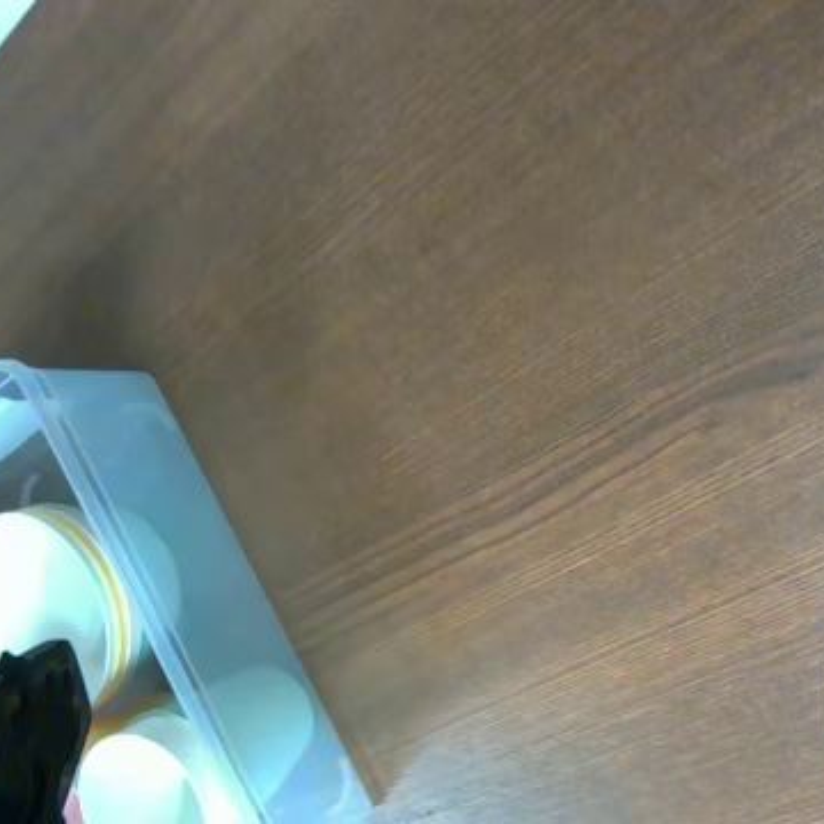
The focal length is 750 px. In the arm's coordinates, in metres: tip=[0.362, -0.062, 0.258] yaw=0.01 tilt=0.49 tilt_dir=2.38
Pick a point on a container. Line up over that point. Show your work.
Container: at (14, 436)
Where the gripper would land: (651, 436)
Error right in the picture ≈ -0.370 m
Error up in the picture ≈ -0.015 m
Picture right, in the arm's axes = (cos(yaw), sin(yaw)) = (cos(0.01), sin(0.01)) = (1.000, 0.010)
Picture up, in the arm's axes = (-sin(yaw), cos(yaw)) = (-0.010, 1.000)
Move = error right × picture right + error up × picture up = -0.370 × (1.000, 0.010) + (-0.015) × (-0.010, 1.000) = (-0.370, -0.019) m
Target = tip + move = (0.362, -0.062) + (-0.370, -0.019) = (-0.008, -0.081) m
Distance to move = √((-0.370)² + (-0.019)²) = 0.370 m
Lined up before the move (within 0.02 m)? 0.370 ≥ 0.02, so no
